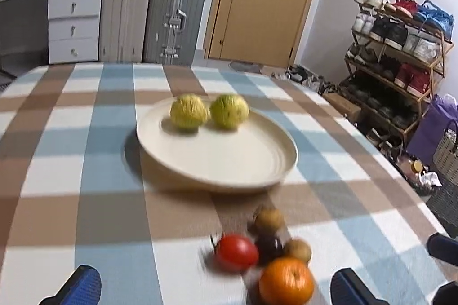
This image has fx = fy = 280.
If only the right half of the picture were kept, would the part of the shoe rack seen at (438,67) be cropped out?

No.

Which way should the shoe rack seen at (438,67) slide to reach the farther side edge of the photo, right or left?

Left.

